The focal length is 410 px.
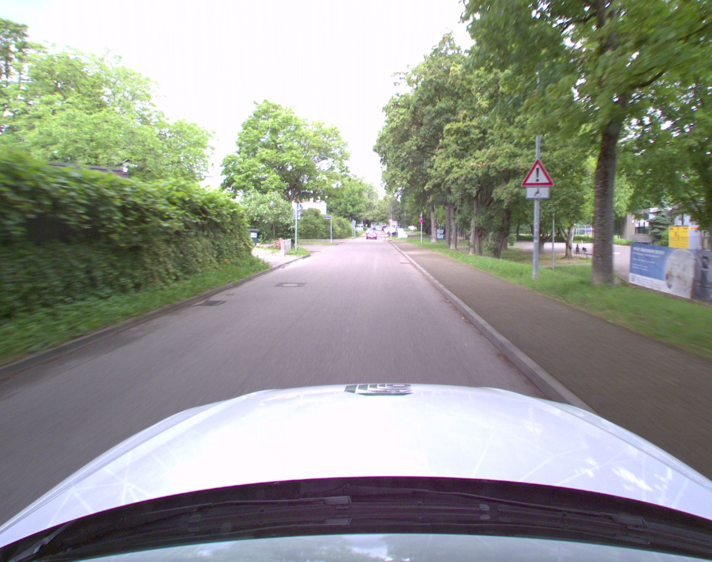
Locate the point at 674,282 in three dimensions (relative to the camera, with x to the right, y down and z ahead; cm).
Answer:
(1201, 3, 1496)

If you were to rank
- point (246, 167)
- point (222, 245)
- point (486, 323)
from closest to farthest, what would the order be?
point (486, 323), point (222, 245), point (246, 167)

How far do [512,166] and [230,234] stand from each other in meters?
11.5

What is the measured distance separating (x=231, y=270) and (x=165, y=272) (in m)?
2.74

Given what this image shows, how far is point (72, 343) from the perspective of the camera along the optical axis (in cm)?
557

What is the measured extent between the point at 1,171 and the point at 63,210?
4.38 ft

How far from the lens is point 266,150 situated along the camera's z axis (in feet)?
118

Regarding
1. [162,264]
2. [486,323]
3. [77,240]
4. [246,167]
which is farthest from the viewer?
[246,167]

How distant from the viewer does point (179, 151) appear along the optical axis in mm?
32796

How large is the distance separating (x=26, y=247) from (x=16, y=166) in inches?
45.1

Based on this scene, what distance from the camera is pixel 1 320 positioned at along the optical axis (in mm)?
5466

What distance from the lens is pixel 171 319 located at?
24.1 feet

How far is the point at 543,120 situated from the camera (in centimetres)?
681

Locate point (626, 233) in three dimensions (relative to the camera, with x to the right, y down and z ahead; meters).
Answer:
(40.62, -7.13, 58.81)

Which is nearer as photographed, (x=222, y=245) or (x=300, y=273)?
(x=222, y=245)

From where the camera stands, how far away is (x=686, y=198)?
48.9ft

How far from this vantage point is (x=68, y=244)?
6.94 m

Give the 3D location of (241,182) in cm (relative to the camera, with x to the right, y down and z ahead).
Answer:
(-1002, -865, 3534)

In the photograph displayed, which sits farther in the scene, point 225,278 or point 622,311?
point 225,278

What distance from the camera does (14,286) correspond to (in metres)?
5.61

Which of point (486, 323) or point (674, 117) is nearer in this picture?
point (486, 323)

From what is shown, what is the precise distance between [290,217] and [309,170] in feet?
48.7

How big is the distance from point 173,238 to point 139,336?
454 cm
